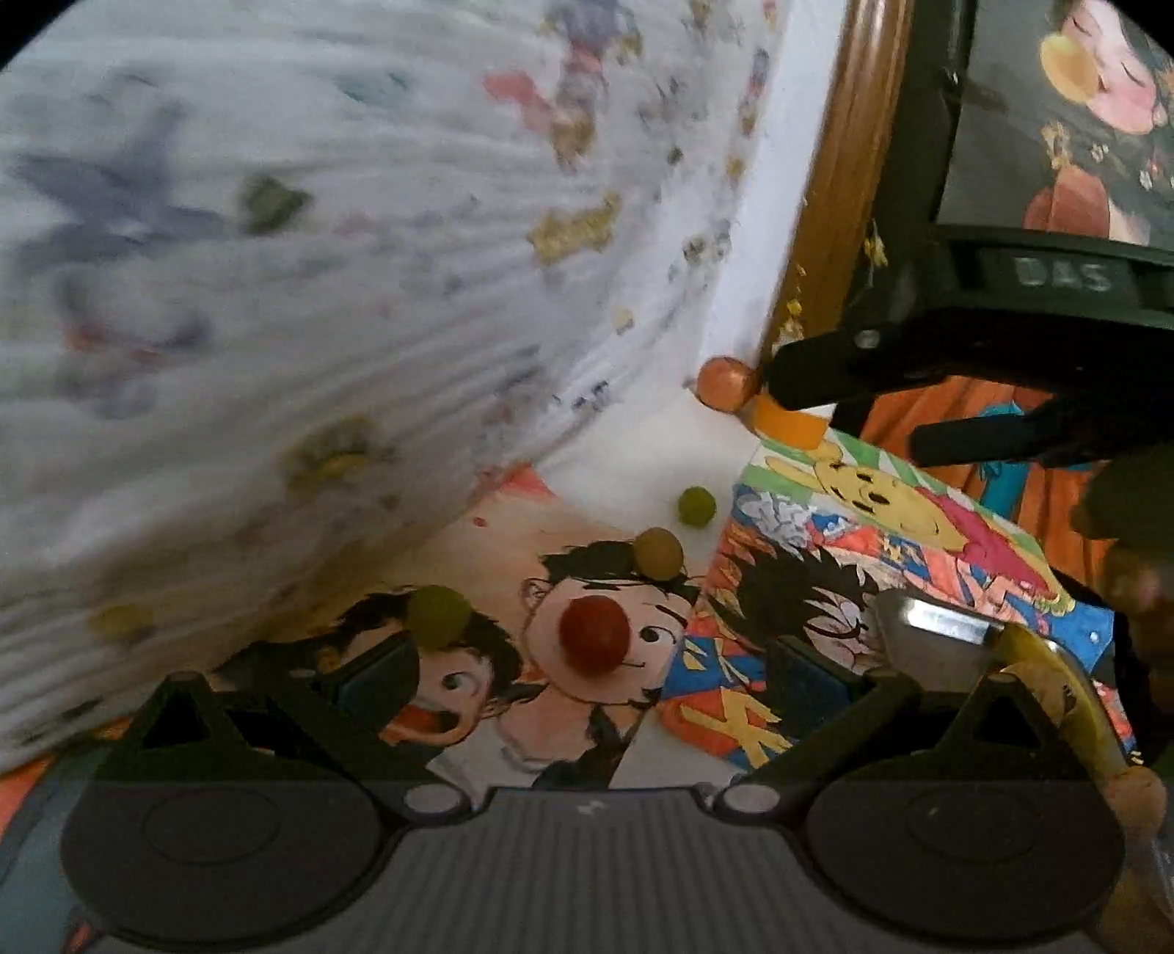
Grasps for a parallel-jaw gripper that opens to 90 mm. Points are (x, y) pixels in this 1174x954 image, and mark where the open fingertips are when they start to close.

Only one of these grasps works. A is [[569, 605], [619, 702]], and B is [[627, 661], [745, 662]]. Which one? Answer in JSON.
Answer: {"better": "A", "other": "finger_hits_object"}

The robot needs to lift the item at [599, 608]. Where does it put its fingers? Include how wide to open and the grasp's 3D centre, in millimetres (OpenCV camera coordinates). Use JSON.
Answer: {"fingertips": [[532, 635], [644, 660]], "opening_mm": 49, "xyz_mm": [-1, 59, 227]}

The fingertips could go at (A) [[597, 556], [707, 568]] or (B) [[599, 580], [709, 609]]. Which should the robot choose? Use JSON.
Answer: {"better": "A", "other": "misses"}

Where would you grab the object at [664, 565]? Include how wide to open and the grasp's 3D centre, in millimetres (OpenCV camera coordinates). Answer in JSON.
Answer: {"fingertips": [[604, 550], [705, 575]], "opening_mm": 58, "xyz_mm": [35, 30, 295]}

